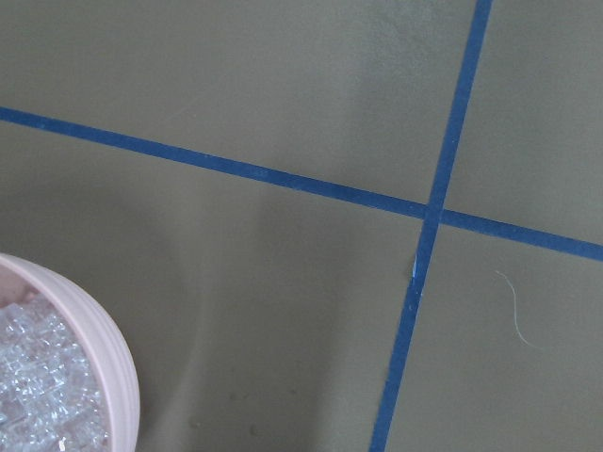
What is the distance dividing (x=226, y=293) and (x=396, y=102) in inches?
6.93

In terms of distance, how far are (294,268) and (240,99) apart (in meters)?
0.13

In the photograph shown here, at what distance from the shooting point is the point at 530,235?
28.5 centimetres

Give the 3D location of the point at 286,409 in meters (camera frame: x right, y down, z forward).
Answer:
(-0.011, 0.125, 0.294)

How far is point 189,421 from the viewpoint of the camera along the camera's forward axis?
29.9 centimetres

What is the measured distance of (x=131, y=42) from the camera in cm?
32.0

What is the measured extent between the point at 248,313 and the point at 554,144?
0.23 meters

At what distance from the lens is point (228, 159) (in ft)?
1.01

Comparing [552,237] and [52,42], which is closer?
[552,237]

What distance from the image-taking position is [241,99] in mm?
309

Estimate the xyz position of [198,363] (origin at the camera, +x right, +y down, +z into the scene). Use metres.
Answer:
(-0.072, 0.096, 0.301)

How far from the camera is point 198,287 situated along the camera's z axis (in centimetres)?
30.5

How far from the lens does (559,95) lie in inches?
11.34

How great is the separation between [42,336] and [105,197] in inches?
3.99

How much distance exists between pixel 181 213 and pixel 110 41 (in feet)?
0.46

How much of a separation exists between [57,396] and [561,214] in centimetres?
33.4

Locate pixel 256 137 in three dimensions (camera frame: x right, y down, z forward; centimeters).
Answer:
(-3.2, -6.2, 30.7)

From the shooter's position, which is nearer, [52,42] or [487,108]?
[487,108]

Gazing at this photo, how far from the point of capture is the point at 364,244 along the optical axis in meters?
0.29

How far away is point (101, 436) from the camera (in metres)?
0.26

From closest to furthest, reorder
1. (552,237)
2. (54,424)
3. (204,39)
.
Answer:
(54,424)
(552,237)
(204,39)

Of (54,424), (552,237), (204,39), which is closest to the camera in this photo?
(54,424)

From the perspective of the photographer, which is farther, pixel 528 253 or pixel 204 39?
pixel 204 39
